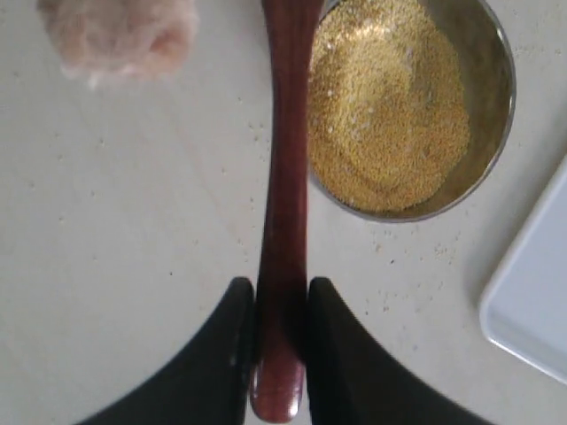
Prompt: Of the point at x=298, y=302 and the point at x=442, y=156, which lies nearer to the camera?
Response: the point at x=298, y=302

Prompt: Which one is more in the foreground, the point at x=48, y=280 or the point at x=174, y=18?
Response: the point at x=174, y=18

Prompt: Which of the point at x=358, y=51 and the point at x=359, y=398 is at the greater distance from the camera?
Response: the point at x=358, y=51

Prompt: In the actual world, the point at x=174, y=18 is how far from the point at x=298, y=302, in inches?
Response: 3.7 inches

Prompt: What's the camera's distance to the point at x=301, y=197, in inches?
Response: 4.3 inches

